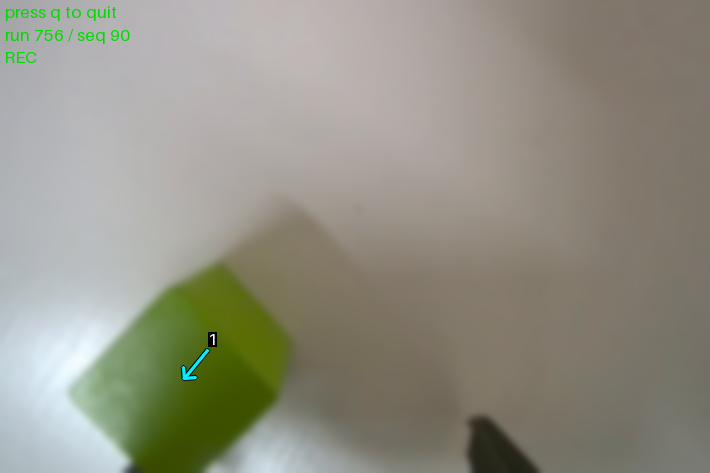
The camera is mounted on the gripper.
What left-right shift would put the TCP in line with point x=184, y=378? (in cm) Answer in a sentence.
Relative to the jaws, the side-to-side position of point x=184, y=378 is 2.8 centimetres to the left.
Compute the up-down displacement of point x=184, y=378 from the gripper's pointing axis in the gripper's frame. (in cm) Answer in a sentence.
In the gripper frame, point x=184, y=378's up/down displacement from the approach line is 3.4 centimetres up.
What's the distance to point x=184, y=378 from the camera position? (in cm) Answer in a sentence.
The distance between the camera and point x=184, y=378 comes out to 7.0 centimetres.
